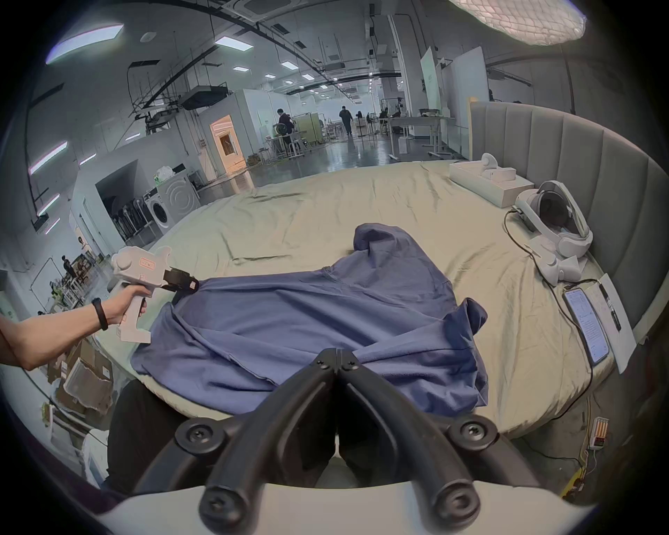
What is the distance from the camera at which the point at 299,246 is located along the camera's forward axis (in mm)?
482

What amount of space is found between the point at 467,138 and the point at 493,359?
352.5 centimetres

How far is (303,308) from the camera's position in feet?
1.057

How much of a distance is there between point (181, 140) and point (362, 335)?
345.16 inches

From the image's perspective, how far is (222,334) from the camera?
296 millimetres

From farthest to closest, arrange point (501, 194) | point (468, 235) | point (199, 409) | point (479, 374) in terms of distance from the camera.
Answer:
point (501, 194) > point (468, 235) > point (199, 409) > point (479, 374)

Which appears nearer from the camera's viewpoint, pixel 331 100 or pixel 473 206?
pixel 473 206

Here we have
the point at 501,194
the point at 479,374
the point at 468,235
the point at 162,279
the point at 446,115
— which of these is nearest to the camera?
the point at 479,374

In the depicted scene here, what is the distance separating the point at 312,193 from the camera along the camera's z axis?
772 mm

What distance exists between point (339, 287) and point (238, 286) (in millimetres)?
223

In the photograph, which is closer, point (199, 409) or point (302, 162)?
point (199, 409)

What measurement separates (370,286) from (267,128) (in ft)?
25.350

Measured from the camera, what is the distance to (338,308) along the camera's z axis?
0.999 feet

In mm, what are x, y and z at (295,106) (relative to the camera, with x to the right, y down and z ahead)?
(-1321, -5539, 5263)

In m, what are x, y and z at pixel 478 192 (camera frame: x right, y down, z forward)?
(0.490, -0.256, 0.527)

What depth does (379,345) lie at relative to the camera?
230 millimetres

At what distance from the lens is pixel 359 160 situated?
3322 mm

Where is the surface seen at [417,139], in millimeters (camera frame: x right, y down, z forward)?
(2325, -3587, 4469)

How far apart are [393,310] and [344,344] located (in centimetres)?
8.5

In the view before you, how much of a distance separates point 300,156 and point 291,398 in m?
5.981

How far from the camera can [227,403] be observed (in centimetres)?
21.2

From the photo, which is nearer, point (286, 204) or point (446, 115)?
point (286, 204)

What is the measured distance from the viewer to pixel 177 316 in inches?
13.21
